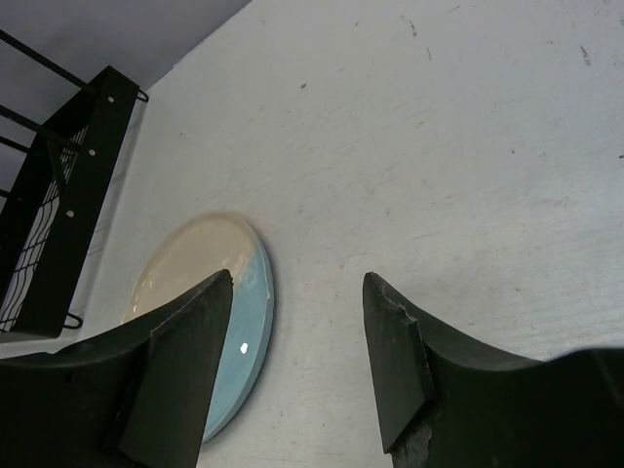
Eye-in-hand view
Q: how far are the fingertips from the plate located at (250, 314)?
Approx. 15.4 cm.

